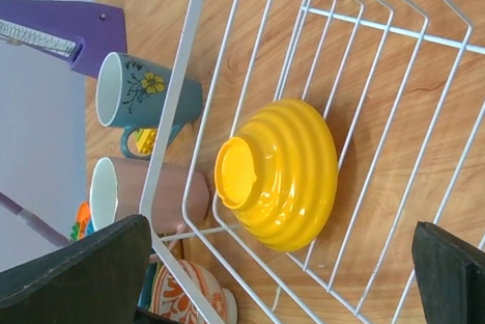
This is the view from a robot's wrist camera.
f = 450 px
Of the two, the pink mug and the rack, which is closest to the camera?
The rack
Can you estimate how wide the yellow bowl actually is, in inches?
~3.8 inches
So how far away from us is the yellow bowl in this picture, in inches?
~12.7 inches
